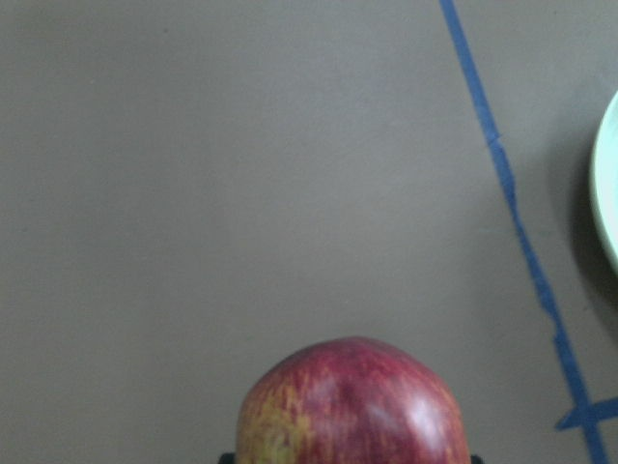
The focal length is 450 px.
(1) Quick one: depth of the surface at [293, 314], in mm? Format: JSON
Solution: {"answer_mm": 281}
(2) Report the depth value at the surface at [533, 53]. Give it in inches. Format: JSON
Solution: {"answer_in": 12.8}
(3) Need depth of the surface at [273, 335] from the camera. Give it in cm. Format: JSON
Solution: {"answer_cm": 27.8}
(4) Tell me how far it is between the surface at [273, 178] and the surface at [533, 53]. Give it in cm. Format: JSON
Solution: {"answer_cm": 21.0}
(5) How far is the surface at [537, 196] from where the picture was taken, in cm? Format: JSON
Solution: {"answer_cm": 29.5}
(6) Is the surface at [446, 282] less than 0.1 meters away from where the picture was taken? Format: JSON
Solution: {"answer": false}
